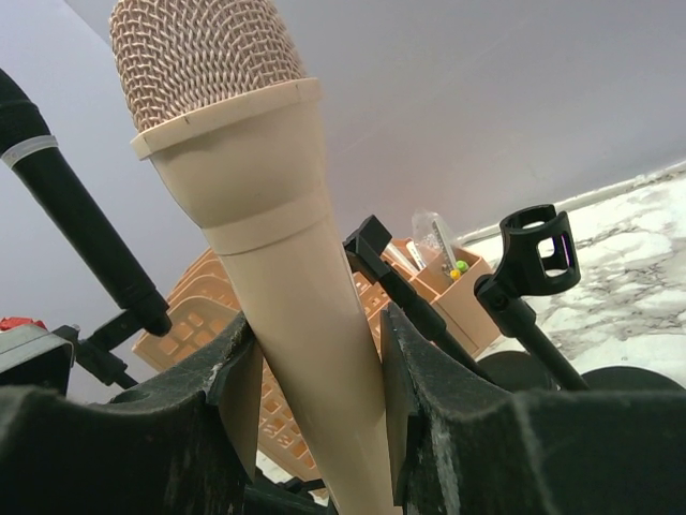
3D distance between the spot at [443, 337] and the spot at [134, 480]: 13.7 inches
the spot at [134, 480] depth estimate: 2.0 inches
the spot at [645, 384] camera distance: 11.9 inches
